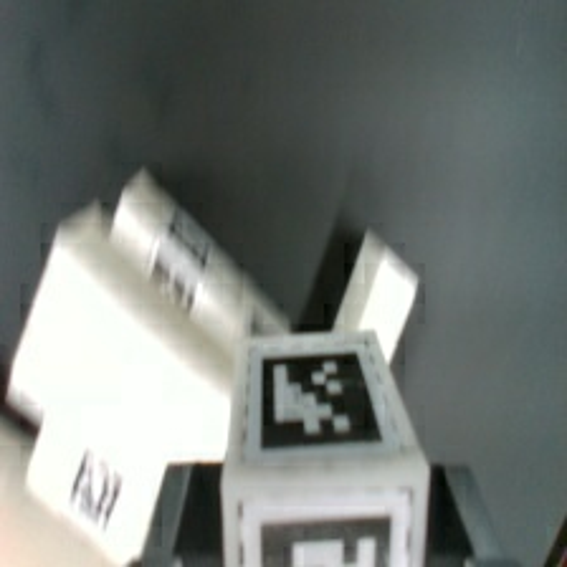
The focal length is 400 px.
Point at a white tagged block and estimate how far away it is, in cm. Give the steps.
Pixel: (378, 297)
Opposite edges: (347, 284), (412, 307)
Span in the image = √((412 - 347)² + (307 - 284)²) = 69 px
Physical span ≈ 3.6 cm
Depth = focal length × physical span / span in the image = 400 × 3.6 / 69 = 20.9 cm
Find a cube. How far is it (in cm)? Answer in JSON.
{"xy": [239, 302], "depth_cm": 21.1}
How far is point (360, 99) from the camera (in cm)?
21.3
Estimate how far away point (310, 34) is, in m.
0.21
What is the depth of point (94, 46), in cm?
19.6
